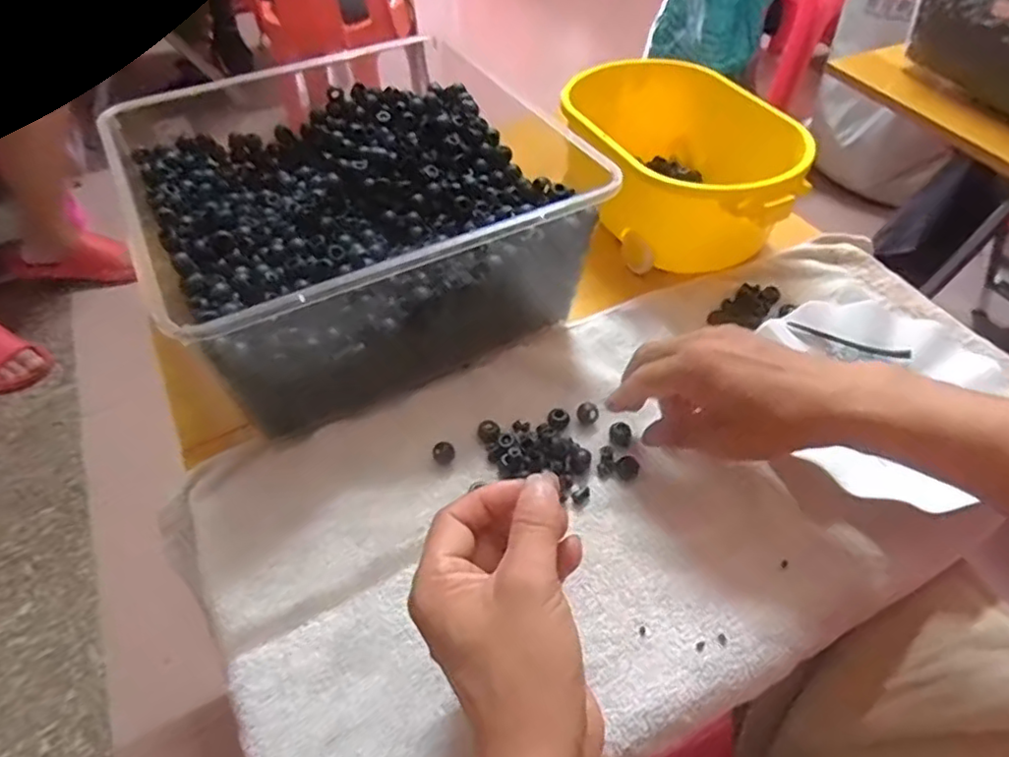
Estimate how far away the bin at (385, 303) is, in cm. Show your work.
Edges: (141, 294), (618, 167)
Physical span ≈ 38.8 cm
Span in the image = √((618 - 141)² + (294 - 167)²) = 494 px
Focal length ≈ 640 px
Depth = focal length · physical span / span in the image = 640 · 38.8 / 494 = 50.3 cm
